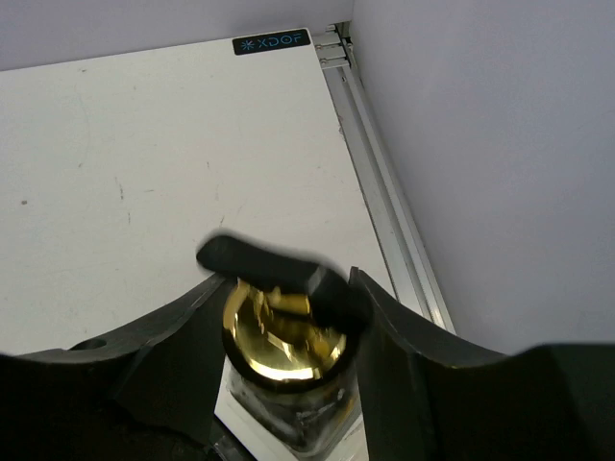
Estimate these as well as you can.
the spot at pixel (578, 57) z distance from camera (m) = 0.22
the spot at pixel (112, 229) z distance from camera (m) = 0.42
the spot at pixel (363, 131) z distance from camera (m) = 0.50
the spot at pixel (536, 15) z distance from camera (m) = 0.24
